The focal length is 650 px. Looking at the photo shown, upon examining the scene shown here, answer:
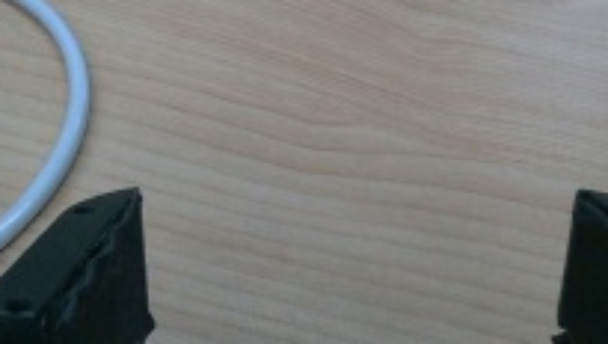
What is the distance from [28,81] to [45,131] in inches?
0.81

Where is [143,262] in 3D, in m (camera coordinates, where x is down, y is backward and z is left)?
(0.014, -0.096, 0.024)

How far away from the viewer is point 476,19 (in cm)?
23.0

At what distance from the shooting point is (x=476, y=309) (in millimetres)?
158

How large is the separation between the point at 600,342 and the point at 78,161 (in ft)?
0.437

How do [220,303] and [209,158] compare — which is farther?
[209,158]

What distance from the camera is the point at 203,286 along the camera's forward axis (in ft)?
0.502

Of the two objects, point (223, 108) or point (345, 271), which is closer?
point (345, 271)

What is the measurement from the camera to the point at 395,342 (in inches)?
5.89

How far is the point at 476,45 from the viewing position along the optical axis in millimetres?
221

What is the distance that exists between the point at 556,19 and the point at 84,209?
0.200 meters

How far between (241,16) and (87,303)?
0.156m

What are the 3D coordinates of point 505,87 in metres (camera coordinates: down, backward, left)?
(-0.027, -0.210, -0.065)

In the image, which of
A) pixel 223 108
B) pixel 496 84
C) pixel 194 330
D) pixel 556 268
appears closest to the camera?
pixel 194 330

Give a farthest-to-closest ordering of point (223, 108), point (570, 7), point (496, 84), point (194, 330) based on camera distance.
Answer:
point (570, 7) > point (496, 84) > point (223, 108) > point (194, 330)

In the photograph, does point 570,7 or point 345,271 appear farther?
point 570,7

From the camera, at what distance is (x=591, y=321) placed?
90 mm

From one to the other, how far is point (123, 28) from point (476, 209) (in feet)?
0.400

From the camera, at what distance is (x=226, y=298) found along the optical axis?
0.152 m

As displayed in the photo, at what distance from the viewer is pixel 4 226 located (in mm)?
152

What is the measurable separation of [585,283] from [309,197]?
0.091m

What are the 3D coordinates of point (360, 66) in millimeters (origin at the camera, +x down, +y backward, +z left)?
(-34, -207, -18)

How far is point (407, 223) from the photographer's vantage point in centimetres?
17.1
